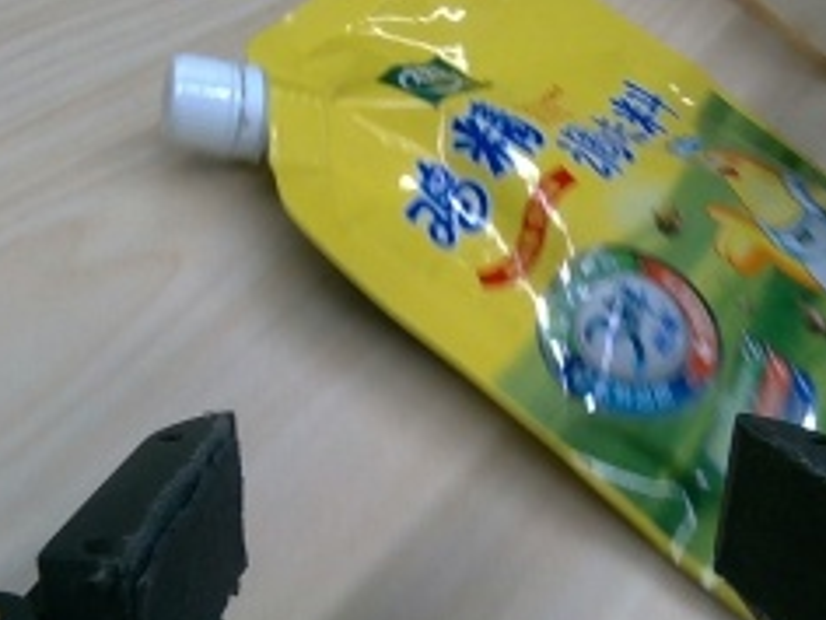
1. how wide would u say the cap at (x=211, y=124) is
2 centimetres
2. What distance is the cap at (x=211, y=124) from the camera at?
18 centimetres
